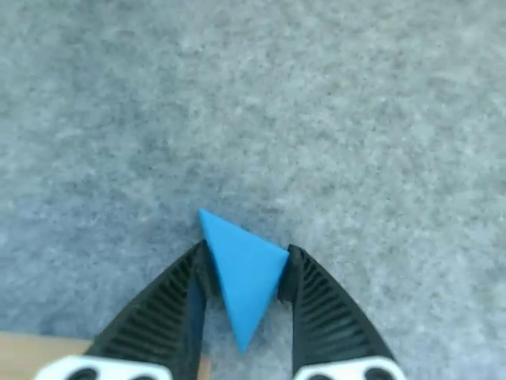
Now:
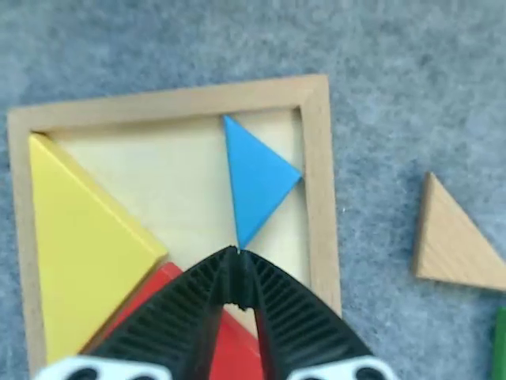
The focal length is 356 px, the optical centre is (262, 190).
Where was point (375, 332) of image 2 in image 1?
out of view
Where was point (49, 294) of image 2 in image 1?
out of view
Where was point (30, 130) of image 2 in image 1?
out of view
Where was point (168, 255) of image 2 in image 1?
out of view
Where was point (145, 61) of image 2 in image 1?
[44, 267]
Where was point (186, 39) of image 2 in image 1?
[97, 256]
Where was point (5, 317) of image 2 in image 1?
out of view
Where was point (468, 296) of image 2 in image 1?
out of view
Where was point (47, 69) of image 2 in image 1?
out of view
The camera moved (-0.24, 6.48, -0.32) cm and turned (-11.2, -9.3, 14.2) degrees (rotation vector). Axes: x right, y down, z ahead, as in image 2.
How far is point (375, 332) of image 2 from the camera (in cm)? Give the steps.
Match in image 1: out of view, so can't triangulate
Depth ~ 12.7 cm
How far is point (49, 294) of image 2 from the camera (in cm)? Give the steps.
Match in image 1: out of view, so can't triangulate
Depth ~ 13.5 cm
